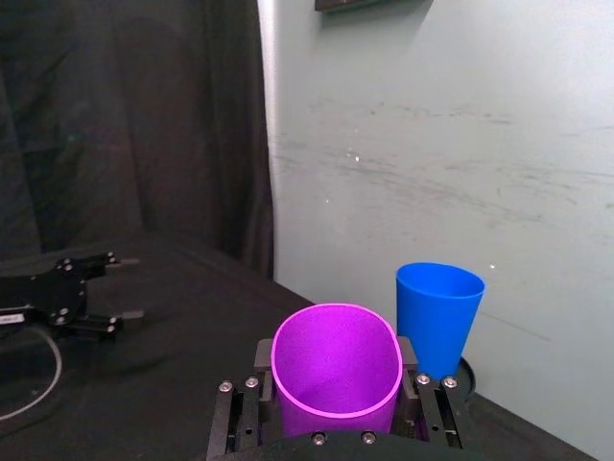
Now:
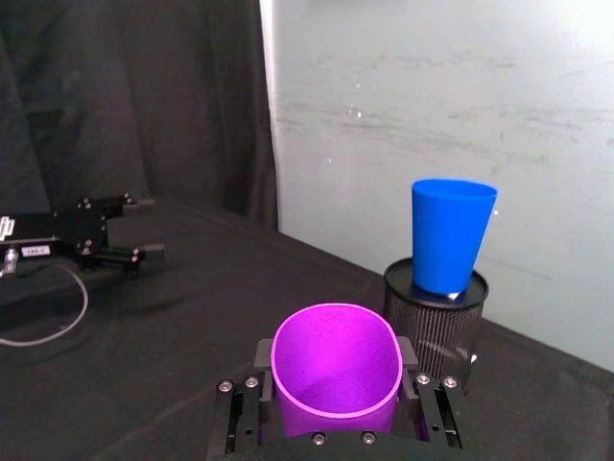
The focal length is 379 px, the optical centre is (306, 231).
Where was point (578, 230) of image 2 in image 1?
[576, 292]
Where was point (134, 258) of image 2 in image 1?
[111, 328]
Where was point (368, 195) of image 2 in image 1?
[365, 238]
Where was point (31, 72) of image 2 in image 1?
[30, 112]
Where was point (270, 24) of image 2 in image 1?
[271, 64]
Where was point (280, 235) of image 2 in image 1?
[274, 285]
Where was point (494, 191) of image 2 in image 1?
[482, 285]
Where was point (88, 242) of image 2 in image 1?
[64, 310]
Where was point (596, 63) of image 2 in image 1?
[592, 128]
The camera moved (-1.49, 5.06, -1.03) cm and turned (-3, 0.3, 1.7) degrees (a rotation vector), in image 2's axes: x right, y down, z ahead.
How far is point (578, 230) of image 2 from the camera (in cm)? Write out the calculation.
Match in image 1: (576, 292)
Lens distortion: small
Corrected for the turn = (576, 292) rotated by (3, -0.3, -1.7) degrees = (573, 264)
Disparity in y = 264 - 230 = 34 px
Pixels from centre = 264 - 231 = 33 px
Depth = (focal length × move down - pixels from centre × move ahead) / disparity = (379 × 5.06 - 33 × (-1.03)) / 34 = (1917.74 - (-33.99)) / 34 = 1951.73 / 34 = 57.4 cm
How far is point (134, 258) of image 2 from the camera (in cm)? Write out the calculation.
Match in image 1: (111, 328)
Lens distortion: small
Corrected for the turn = (111, 328) rotated by (3, -0.3, -1.7) degrees = (114, 313)
Disparity in y = 313 - 258 = 55 px
Pixels from centre = 313 - 231 = 82 px
Depth = (focal length × move down - pixels from centre × move ahead) / disparity = (379 × 5.06 - 82 × (-1.03)) / 55 = (1917.74 - (-84.46)) / 55 = 2002.2 / 55 = 36.4 cm
